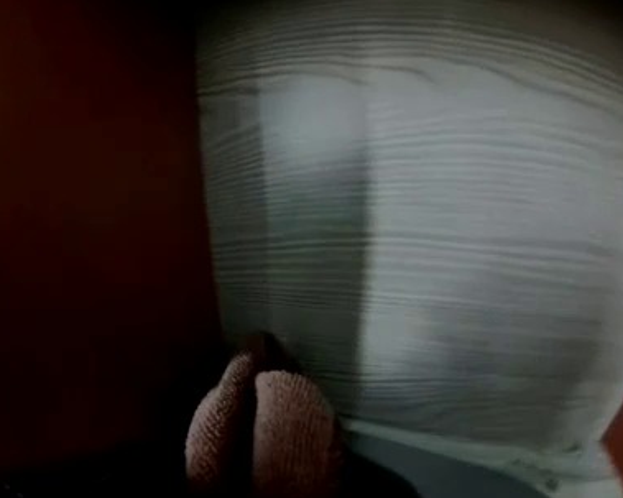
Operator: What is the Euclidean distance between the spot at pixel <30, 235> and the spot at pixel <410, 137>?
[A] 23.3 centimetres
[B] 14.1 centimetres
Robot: B
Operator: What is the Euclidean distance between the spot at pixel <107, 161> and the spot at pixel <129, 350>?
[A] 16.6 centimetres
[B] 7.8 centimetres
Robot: B
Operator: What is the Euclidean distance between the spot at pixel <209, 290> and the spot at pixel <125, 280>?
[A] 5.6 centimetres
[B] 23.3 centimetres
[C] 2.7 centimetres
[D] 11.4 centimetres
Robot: A
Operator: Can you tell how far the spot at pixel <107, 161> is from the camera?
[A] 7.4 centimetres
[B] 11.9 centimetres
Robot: A
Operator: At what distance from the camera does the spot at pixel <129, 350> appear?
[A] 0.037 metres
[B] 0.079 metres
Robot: B
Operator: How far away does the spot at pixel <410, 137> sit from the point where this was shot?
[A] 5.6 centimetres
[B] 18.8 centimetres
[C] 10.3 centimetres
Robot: C
